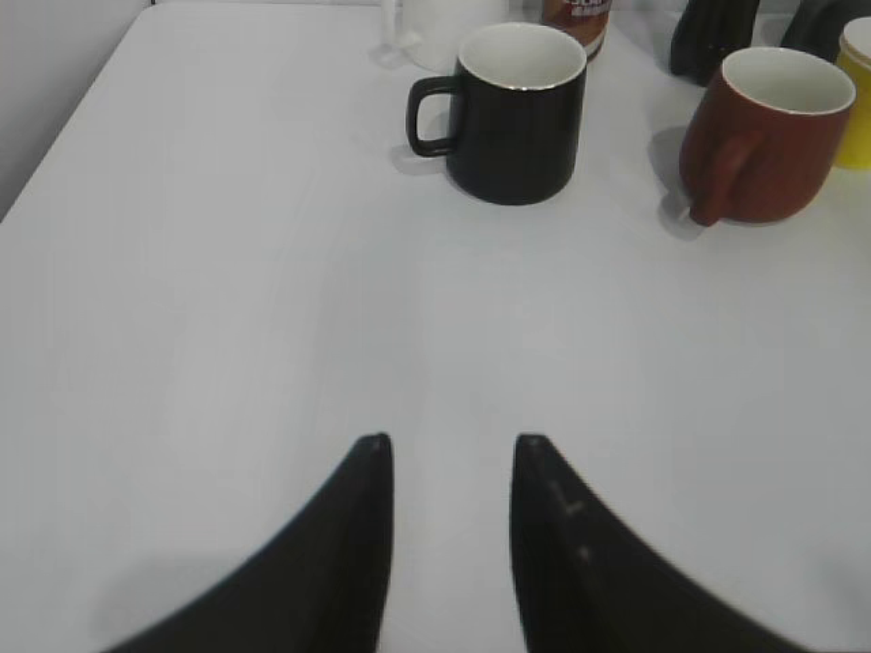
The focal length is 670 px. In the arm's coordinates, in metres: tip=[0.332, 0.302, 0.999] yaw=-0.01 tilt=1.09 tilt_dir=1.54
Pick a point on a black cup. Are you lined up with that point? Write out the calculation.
Black cup: pixel (497, 109)
Where the gripper would land if lowered vertically: below the picture
Offset right in the picture ~ 0.036 m
Offset up in the picture ~ 0.292 m
Picture right, in the arm's axes = (cos(yaw), sin(yaw)) = (cos(-0.01), sin(-0.01)) = (1.000, -0.010)
Picture up, in the arm's axes = (-sin(yaw), cos(yaw)) = (0.010, 1.000)
Move = offset right * picture right + offset up * picture up = 0.036 * (1.000, -0.010) + 0.292 * (0.010, 1.000) = (0.039, 0.292) m
New position = tip + move = (0.332, 0.302) + (0.039, 0.292) = (0.371, 0.594) m
Length of the move = sqrt(0.039**2 + 0.292**2) = 0.295 m
Lined up (within 0.02 m)? 0.295 >= 0.02, so no
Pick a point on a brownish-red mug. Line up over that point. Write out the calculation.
Brownish-red mug: pixel (769, 123)
Where the gripper would land if lowered vertically: below the picture
Offset right in the picture ~ 0.190 m
Offset up in the picture ~ 0.278 m
Picture right, in the arm's axes = (cos(yaw), sin(yaw)) = (cos(-0.01), sin(-0.01)) = (1.000, -0.010)
Picture up, in the arm's axes = (-sin(yaw), cos(yaw)) = (0.010, 1.000)
Move = offset right * picture right + offset up * picture up = 0.190 * (1.000, -0.010) + 0.278 * (0.010, 1.000) = (0.193, 0.276) m
New position = tip + move = (0.332, 0.302) + (0.193, 0.276) = (0.525, 0.578) m
Length of the move = sqrt(0.193**2 + 0.276**2) = 0.337 m
Already lined up (within 0.02 m)? 0.337 >= 0.02, so no
